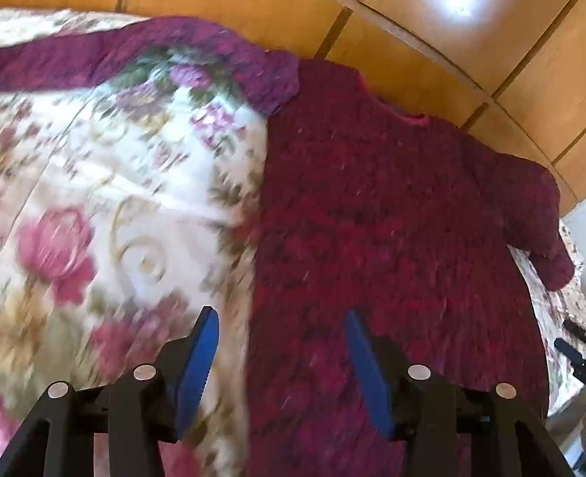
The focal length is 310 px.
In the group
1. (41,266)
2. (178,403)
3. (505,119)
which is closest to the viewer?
(178,403)

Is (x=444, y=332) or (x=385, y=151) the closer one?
(x=444, y=332)

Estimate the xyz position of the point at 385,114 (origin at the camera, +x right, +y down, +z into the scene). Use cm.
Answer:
(13.9, -18.4, 41.6)

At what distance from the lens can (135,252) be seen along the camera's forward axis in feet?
0.58

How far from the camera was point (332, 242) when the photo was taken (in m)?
0.24

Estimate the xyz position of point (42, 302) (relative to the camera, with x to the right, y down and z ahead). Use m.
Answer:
(-0.144, 0.037, 0.131)

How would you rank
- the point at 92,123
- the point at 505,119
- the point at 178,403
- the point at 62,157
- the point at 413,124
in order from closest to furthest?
the point at 178,403
the point at 62,157
the point at 92,123
the point at 413,124
the point at 505,119

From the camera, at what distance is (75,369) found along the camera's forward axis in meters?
0.12

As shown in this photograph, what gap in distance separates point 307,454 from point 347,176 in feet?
0.79

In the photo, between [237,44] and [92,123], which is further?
[237,44]

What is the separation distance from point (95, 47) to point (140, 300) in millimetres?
290

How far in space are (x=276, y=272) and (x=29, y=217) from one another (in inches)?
7.06

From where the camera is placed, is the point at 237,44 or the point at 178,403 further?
the point at 237,44

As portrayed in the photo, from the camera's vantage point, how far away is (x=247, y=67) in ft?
0.95

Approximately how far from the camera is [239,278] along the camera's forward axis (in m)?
0.20

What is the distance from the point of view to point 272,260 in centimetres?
21.2

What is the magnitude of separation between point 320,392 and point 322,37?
56.6 centimetres

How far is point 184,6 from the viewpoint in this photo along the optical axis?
16.18 inches

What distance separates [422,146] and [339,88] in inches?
5.75

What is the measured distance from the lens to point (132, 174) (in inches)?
8.23

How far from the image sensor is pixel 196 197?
22.5 centimetres

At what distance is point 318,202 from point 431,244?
128 mm

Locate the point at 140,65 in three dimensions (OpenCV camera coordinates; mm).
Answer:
(-175, -201, 283)
